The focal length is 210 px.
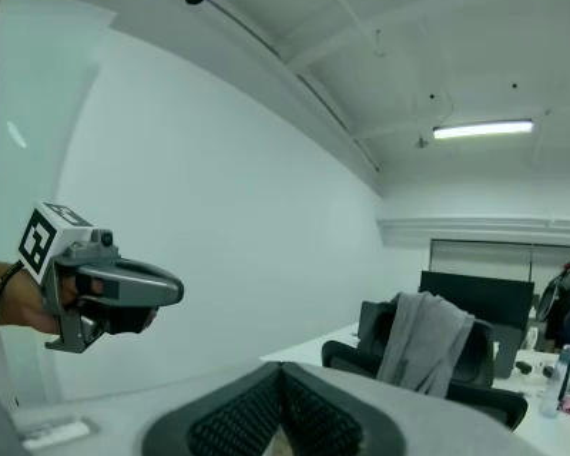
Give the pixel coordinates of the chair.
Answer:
(476, 361)

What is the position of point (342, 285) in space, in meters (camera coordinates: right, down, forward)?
(0.826, 0.813, 2.923)

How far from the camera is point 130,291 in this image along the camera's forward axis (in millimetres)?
179

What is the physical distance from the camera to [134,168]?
118.6 centimetres

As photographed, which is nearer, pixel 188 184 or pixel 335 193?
pixel 188 184

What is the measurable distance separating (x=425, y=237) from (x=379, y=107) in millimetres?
2561

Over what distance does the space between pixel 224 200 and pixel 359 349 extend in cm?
143.9

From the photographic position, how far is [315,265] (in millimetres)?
2473

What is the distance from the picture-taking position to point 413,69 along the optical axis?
2233 millimetres

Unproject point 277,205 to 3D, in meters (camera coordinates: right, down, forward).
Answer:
(-0.075, -0.214, 2.074)

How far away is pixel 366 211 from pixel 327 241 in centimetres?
144.4

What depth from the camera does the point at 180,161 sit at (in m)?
1.412

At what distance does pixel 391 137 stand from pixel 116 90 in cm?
412.9

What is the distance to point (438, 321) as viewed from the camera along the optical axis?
0.335 meters

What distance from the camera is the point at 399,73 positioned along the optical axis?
93.48 inches

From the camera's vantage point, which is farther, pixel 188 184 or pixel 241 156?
pixel 241 156

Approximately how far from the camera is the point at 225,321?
1.566 m

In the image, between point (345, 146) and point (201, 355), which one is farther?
point (345, 146)
